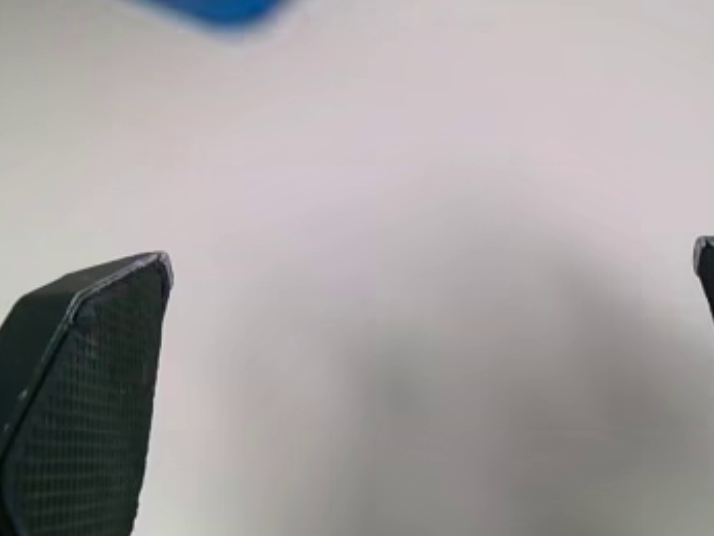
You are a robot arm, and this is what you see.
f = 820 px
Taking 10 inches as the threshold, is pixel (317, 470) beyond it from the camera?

nope

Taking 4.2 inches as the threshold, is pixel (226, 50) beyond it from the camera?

yep

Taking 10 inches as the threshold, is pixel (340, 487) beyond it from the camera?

nope

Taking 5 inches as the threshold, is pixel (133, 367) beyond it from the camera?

nope

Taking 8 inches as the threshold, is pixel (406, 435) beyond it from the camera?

nope

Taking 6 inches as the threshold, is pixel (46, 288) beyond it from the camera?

nope

